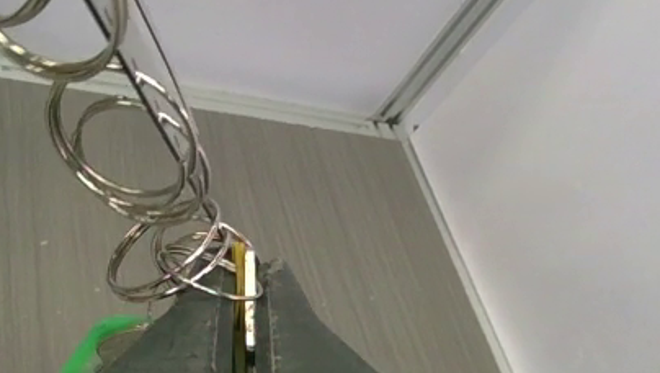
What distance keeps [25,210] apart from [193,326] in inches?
25.39

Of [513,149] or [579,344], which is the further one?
[513,149]

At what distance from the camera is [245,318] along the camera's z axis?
10.6 centimetres

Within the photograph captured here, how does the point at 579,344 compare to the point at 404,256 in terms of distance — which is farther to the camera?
the point at 404,256

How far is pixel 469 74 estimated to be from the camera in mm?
1025

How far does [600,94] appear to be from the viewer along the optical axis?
0.849 m

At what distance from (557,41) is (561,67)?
3.5 centimetres

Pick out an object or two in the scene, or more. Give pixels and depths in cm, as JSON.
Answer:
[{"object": "brass key", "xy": [240, 342], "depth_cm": 9.8}]

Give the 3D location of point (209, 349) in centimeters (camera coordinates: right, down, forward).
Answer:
(-1.6, 2.1, 9.2)

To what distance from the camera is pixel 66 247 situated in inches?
26.62

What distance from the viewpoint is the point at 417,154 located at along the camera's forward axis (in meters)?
1.100

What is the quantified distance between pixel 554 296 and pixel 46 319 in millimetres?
580

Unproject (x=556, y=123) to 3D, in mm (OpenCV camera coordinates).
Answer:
(275, -77, 897)

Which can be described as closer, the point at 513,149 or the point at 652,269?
the point at 652,269

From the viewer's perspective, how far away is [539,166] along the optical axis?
908 millimetres

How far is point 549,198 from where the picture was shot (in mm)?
894

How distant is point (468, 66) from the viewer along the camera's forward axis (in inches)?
40.59

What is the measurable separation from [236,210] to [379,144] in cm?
30.4
